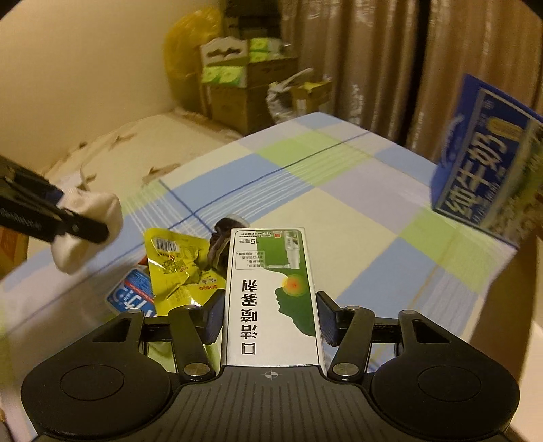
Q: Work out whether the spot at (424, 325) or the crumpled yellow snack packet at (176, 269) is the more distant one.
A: The crumpled yellow snack packet at (176, 269).
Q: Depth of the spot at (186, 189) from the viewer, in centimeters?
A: About 37.3 cm.
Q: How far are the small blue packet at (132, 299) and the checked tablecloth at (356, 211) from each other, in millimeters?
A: About 296 mm.
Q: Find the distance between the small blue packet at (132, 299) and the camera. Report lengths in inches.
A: About 8.0 in.
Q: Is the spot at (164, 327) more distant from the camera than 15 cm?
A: Nope.
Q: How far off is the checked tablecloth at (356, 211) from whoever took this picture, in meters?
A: About 0.341 m.
